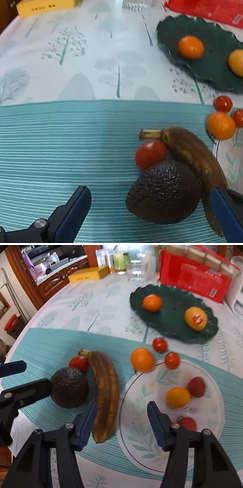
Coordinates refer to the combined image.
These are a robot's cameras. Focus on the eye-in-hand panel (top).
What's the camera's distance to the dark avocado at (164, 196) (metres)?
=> Roughly 0.133 metres from the viewpoint.
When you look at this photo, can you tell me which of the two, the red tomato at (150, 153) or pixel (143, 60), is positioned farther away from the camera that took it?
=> Pixel (143, 60) is more distant.
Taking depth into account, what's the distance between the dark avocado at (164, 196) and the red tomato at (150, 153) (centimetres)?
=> Roughly 5.3 centimetres in a straight line.
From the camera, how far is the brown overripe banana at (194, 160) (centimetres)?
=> It's roughly 17.1 centimetres from the lens.
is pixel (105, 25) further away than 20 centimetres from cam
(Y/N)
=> Y
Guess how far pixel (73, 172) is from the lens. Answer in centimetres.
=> It's about 19.1 centimetres away.
